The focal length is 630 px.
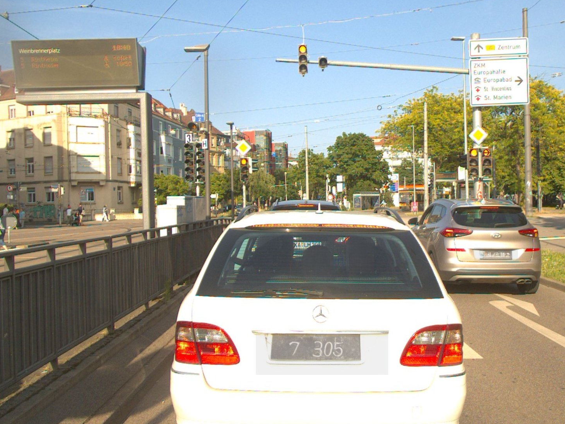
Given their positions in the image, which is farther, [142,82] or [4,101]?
[4,101]

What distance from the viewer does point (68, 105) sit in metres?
8.60

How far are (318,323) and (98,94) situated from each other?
245 inches

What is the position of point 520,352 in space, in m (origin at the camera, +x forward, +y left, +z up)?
(6.60, -2.55, -1.44)

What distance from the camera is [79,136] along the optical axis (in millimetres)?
74891

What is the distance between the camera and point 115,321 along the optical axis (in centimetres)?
646

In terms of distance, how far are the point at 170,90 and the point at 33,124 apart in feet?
194

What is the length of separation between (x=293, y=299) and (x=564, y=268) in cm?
1147

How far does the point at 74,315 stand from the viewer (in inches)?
215

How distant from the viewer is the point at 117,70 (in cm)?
853

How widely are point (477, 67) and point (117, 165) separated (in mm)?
66170

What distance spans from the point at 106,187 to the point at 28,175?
965cm

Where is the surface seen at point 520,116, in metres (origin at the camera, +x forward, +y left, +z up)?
(42.85, -16.58, 6.35)

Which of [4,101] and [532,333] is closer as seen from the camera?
[532,333]

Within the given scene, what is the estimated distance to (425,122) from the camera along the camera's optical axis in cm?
6581

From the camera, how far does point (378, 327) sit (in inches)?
129

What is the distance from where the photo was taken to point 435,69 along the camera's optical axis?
18945mm

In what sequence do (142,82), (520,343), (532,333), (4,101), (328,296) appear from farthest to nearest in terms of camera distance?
(4,101)
(142,82)
(532,333)
(520,343)
(328,296)

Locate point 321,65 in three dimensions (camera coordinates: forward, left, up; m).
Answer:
(18.82, -1.16, 4.19)

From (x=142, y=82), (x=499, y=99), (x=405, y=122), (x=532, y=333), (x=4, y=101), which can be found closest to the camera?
(x=532, y=333)

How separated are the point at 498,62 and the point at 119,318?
50.5 ft

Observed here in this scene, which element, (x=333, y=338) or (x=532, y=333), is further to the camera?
(x=532, y=333)

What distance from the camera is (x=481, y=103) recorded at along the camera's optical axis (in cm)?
1869
